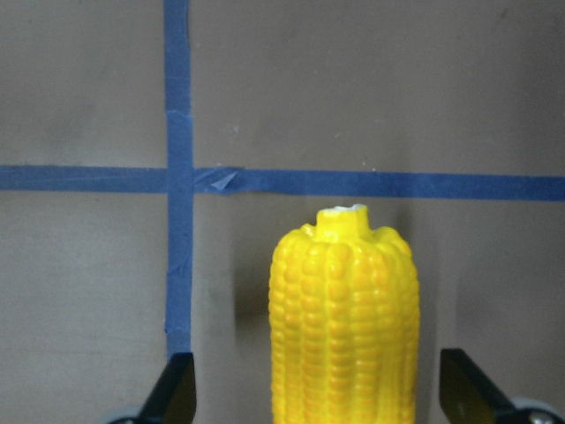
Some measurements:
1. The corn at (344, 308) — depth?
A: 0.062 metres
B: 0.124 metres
B
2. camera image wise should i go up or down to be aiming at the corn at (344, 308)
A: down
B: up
B
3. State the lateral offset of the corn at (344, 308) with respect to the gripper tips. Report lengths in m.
right 0.007 metres
